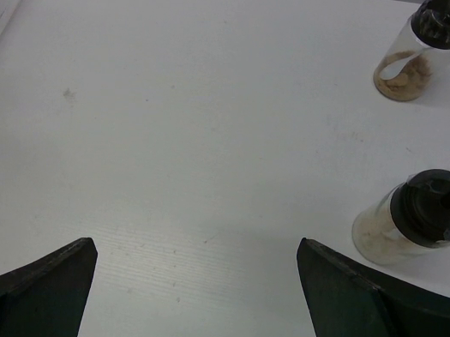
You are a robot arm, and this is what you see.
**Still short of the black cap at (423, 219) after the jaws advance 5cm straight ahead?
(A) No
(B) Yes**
B

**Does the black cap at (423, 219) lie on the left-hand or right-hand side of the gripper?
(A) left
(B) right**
B

